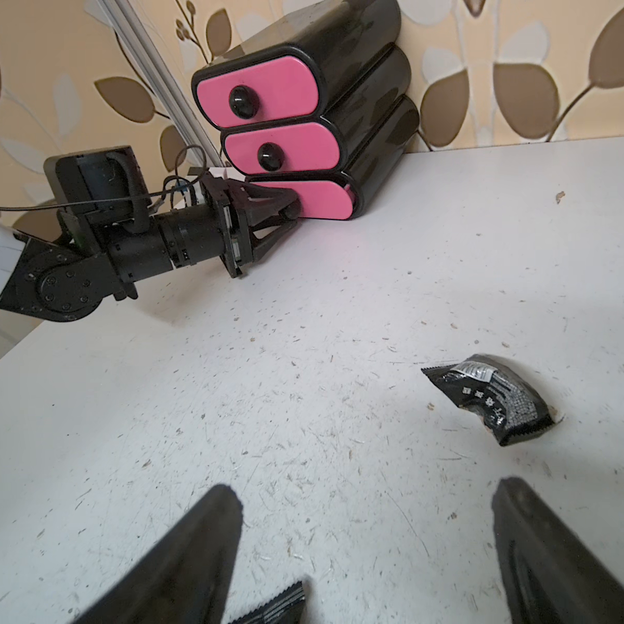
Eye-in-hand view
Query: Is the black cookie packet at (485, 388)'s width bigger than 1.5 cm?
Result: yep
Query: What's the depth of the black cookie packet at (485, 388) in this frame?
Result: 22.3 cm
